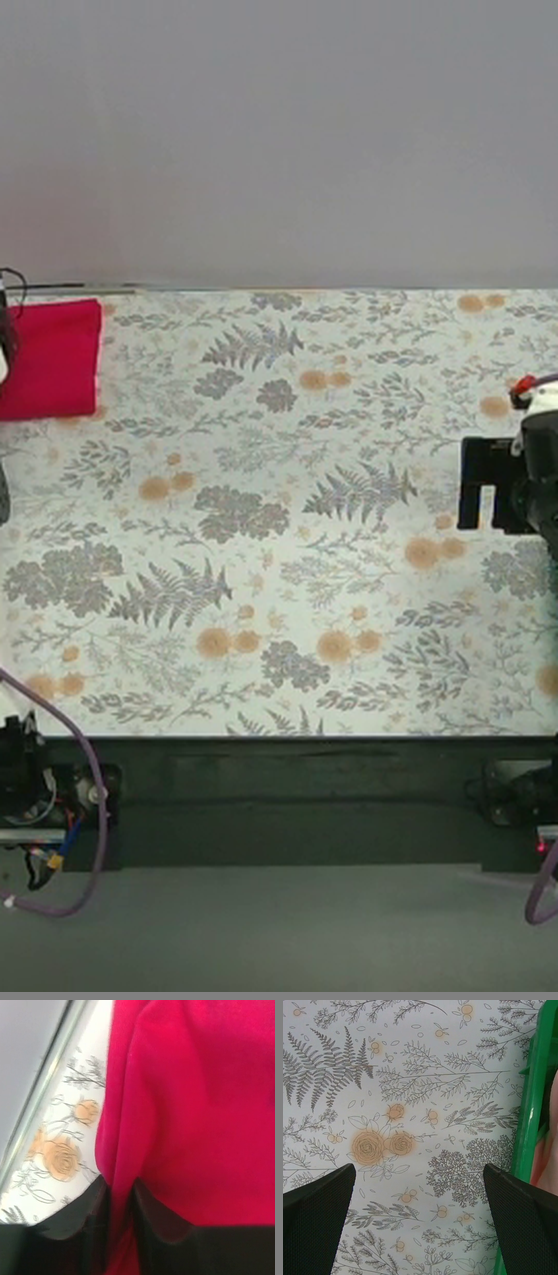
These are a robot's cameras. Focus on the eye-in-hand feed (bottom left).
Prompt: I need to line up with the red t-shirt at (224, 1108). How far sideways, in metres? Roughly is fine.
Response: 0.06 right

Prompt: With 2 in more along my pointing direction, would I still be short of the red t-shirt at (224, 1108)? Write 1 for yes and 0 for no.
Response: 0

